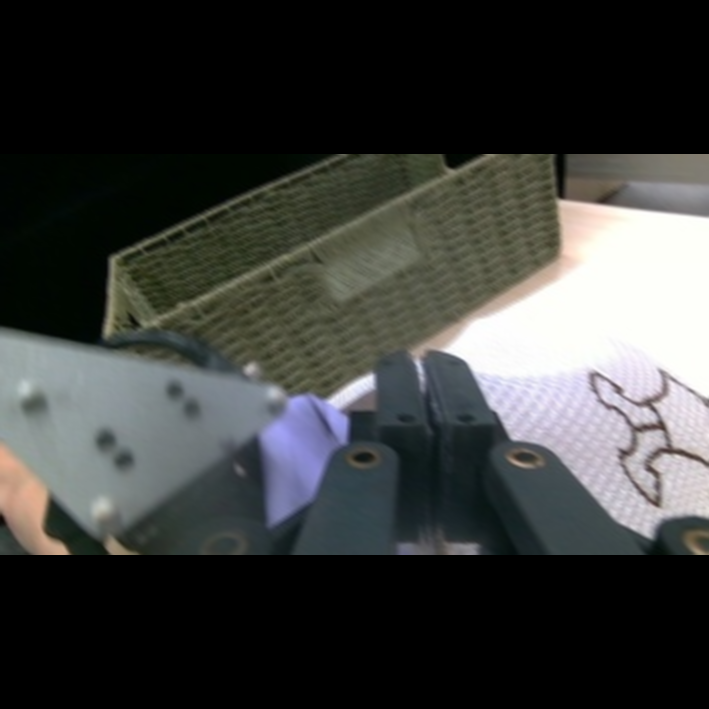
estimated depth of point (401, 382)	4.0 inches.
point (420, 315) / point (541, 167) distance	6.5 inches.
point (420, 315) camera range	14.5 inches.
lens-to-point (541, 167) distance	14.5 inches.
